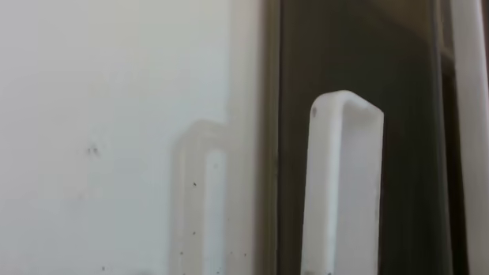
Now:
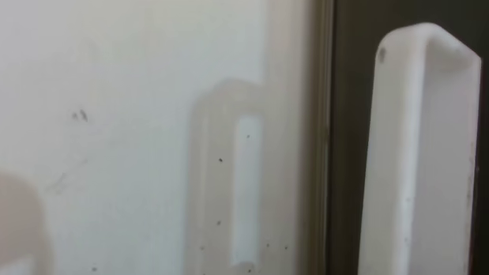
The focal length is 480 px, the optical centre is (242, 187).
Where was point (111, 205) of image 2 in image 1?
[114, 220]
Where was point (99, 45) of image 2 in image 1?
[105, 98]
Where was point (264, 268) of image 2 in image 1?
[228, 270]
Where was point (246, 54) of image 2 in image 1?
[214, 103]
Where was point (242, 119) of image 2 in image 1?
[211, 153]
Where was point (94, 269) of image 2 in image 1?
[103, 268]
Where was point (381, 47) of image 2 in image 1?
[314, 107]
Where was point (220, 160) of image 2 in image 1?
[194, 184]
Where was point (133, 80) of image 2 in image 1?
[130, 124]
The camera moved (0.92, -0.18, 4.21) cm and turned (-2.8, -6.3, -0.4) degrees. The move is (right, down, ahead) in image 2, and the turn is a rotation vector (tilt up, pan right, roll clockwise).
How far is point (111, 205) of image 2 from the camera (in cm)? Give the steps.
Match in image 1: (114, 220)
Lens distortion: small
Corrected for the turn = (114, 220) rotated by (2.8, 6.3, 0.4) degrees = (169, 195)
Disparity in x = 169 - 111 = 58 px
Pixels from centre = 169 - 242 = -73 px
Depth = (focal length * move right - pixels from centre * move ahead) / disparity = (480 * 0.92 - (-73) * 4.21) / 58 = (441.6 - (-307.33)) / 58 = 748.93 / 58 = 12.9 cm
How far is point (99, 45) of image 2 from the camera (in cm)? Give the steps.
Match in image 1: (105, 98)
Lens distortion: small
Corrected for the turn = (105, 98) rotated by (2.8, 6.3, 0.4) degrees = (160, 75)
Disparity in x = 160 - 99 = 61 px
Pixels from centre = 160 - 242 = -82 px
Depth = (focal length * move right - pixels from centre * move ahead) / disparity = (480 * 0.92 - (-82) * 4.21) / 61 = (441.6 - (-345.22)) / 61 = 786.82 / 61 = 12.9 cm
